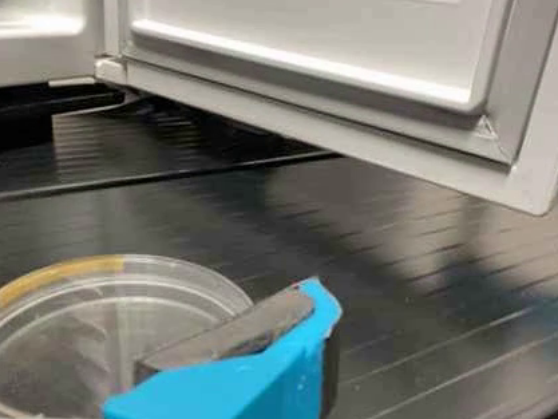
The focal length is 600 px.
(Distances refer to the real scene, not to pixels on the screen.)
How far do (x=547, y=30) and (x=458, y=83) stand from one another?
1.64 inches

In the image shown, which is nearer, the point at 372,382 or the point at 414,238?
the point at 372,382

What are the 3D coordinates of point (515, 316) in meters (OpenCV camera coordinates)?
(0.098, 0.044, 0.248)

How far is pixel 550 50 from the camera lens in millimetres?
238

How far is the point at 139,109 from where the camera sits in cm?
48.4

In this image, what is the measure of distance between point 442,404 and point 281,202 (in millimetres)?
172

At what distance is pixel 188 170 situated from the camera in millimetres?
381

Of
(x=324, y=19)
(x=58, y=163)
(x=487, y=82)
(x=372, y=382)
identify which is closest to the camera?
(x=372, y=382)

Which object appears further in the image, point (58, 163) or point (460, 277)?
point (58, 163)

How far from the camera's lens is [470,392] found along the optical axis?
19.9 centimetres

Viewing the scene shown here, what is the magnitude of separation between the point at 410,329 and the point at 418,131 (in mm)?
99

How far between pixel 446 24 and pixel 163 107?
28.0cm

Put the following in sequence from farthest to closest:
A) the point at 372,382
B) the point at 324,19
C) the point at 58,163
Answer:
the point at 58,163, the point at 324,19, the point at 372,382

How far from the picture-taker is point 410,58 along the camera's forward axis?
27.9 centimetres

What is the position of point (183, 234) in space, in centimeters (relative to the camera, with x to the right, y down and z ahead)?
(-4.6, 1.2, 29.3)

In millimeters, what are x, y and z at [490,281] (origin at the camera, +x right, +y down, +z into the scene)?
(97, 33, 276)

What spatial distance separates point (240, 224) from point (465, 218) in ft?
0.43

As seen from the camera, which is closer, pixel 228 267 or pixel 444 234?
pixel 228 267

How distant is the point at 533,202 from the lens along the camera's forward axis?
256 mm

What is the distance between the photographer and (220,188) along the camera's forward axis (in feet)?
1.17

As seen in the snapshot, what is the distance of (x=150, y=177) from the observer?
36.7cm

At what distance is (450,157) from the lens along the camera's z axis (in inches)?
10.97

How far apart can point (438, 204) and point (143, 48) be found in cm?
22.1
